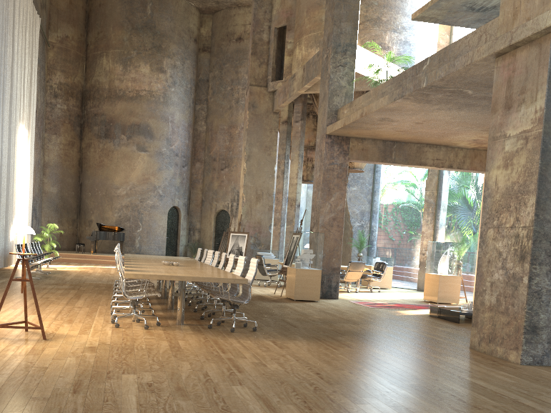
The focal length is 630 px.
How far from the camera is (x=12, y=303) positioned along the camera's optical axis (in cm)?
1001

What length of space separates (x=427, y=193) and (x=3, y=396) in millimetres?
17526

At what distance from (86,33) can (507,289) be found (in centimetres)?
2522

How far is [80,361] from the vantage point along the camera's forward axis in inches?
231

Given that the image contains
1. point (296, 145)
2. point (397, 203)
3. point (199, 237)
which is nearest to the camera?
point (296, 145)

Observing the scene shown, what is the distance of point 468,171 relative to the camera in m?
16.0

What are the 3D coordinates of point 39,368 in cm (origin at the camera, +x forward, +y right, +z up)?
(543, -213, -145)

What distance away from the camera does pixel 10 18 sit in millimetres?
17495

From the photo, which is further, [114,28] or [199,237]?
[199,237]

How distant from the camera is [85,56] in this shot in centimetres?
2863

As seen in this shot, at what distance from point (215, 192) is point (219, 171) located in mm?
948

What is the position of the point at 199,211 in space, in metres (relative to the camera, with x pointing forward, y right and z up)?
(29.69, -3.61, -0.22)

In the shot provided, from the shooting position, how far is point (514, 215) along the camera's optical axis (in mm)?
7916

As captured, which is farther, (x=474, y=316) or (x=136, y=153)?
(x=136, y=153)

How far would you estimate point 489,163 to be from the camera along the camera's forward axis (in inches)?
338

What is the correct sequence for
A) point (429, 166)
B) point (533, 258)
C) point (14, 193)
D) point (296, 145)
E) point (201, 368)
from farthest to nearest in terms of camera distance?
point (296, 145), point (14, 193), point (429, 166), point (533, 258), point (201, 368)

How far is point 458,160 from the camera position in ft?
52.0

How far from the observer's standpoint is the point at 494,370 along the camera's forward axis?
695 cm

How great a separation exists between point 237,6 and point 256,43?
25.7ft

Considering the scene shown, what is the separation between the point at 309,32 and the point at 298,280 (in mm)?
8604

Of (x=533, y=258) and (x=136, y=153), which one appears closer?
(x=533, y=258)

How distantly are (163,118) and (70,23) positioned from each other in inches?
220

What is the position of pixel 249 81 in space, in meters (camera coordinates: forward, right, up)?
(21.94, -0.89, 4.20)
